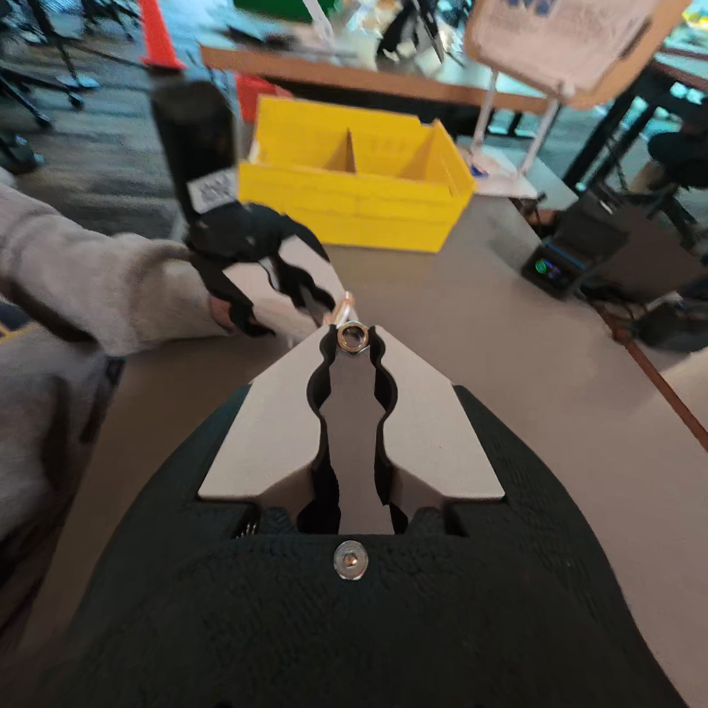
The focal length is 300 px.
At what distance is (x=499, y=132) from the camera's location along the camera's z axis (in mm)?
2774

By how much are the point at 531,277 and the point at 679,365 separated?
8.19 inches

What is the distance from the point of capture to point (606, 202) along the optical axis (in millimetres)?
528

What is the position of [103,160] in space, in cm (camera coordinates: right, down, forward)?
(-140.5, -108.6, 166.8)

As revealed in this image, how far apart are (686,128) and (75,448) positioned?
3291mm

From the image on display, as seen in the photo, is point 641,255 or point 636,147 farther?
point 636,147

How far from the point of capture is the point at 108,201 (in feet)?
4.817

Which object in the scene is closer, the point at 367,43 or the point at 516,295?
the point at 516,295

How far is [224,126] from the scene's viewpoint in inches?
7.34

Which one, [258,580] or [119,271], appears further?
[119,271]

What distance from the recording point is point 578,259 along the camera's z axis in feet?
1.280

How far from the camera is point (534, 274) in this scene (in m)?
0.429

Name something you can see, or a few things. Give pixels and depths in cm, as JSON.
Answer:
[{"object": "nut", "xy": [353, 339], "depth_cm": 15.1}]

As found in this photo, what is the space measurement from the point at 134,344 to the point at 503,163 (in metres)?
0.793

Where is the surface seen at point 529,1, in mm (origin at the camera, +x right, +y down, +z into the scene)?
(289, -579, 488)

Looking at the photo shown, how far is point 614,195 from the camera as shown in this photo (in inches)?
20.47

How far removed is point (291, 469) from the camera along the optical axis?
0.069 metres

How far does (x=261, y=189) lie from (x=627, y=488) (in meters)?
0.484
